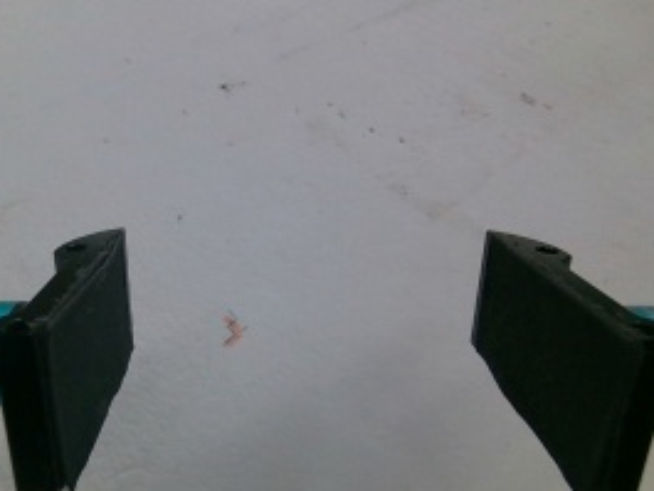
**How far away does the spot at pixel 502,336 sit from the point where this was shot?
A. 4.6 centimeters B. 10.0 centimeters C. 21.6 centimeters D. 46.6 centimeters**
B. 10.0 centimeters

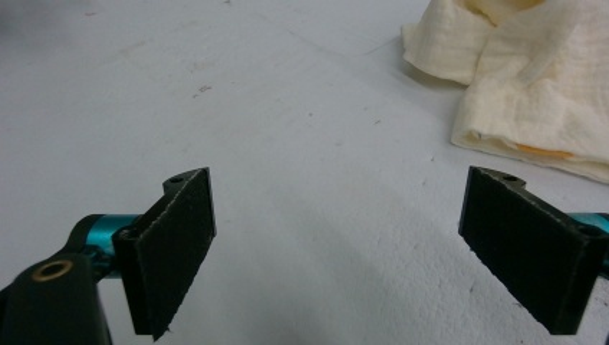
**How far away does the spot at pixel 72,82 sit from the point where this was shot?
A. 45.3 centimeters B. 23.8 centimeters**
B. 23.8 centimeters

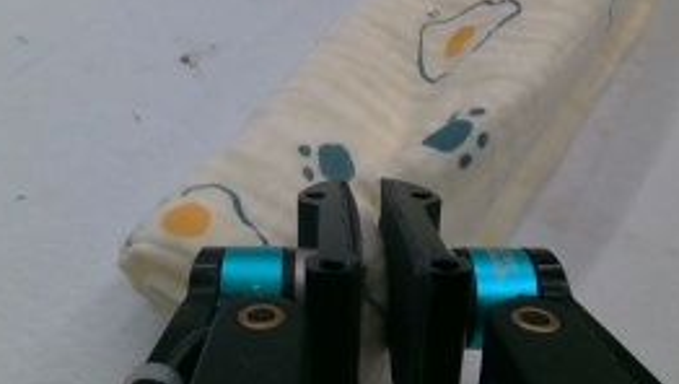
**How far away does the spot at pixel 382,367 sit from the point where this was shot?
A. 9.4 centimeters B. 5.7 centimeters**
A. 9.4 centimeters

